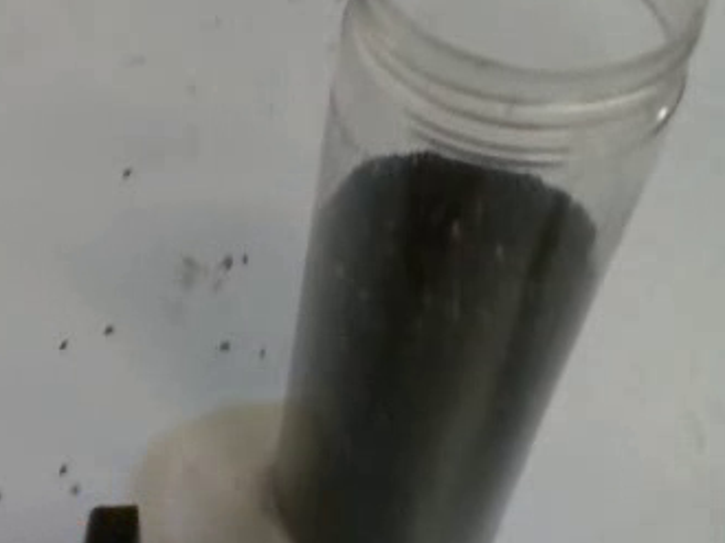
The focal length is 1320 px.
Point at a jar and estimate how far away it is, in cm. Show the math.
Pixel: (469, 251)
Edge pixels: (317, 182), (608, 269)
Size in the image = sqrt((608 - 317)**2 + (269 - 182)**2) = 304 px
Real size ~ 6.0 cm
Depth = focal length * real size / size in the image = 1320 * 6.0 / 304 = 26.1 cm
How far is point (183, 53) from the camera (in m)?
0.499
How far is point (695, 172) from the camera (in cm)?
46.2
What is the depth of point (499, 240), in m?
0.247
